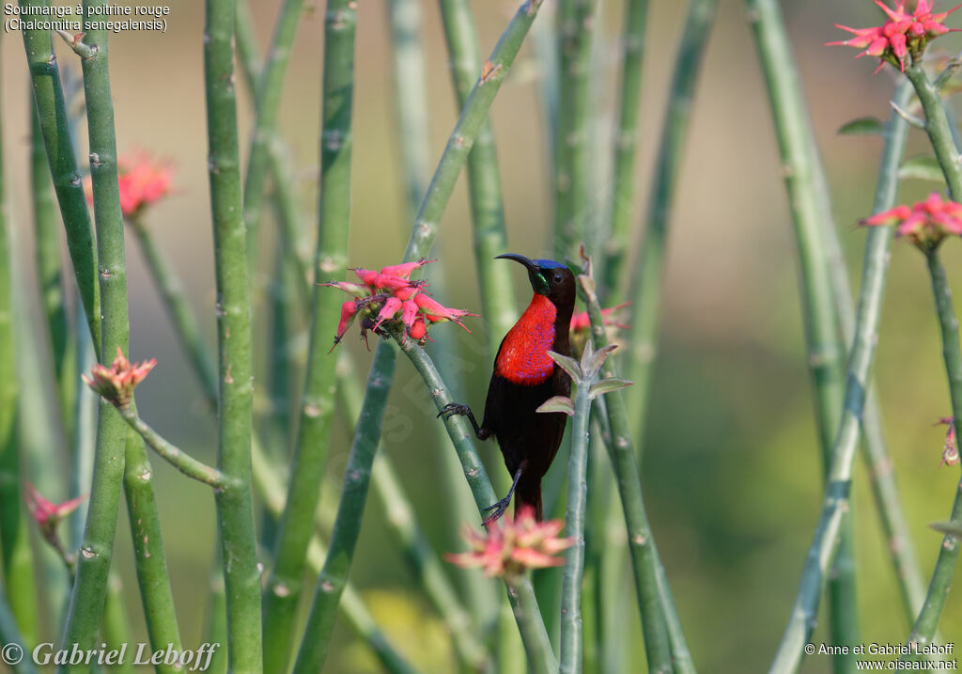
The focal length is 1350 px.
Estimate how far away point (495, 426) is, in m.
0.57
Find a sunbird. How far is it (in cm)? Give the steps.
Pixel: (528, 384)
Endpoints: (495, 519), (548, 261)
Apparent size = sqrt((548 - 495)**2 + (519 - 261)**2) = 263 px
Real size ~ 11.1 cm
Distance = focal length * real size / apparent size = 1350 * 11.1 / 263 = 57.0 cm
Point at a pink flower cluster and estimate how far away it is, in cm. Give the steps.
Pixel: (393, 303)
Endpoints: (323, 283), (475, 314)
Apparent size = sqrt((475 - 323)**2 + (314 - 283)**2) = 155 px
Real size ~ 6.0 cm
Distance = focal length * real size / apparent size = 1350 * 6.0 / 155 = 52.3 cm
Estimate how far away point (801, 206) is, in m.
0.81
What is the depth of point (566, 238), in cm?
84.6
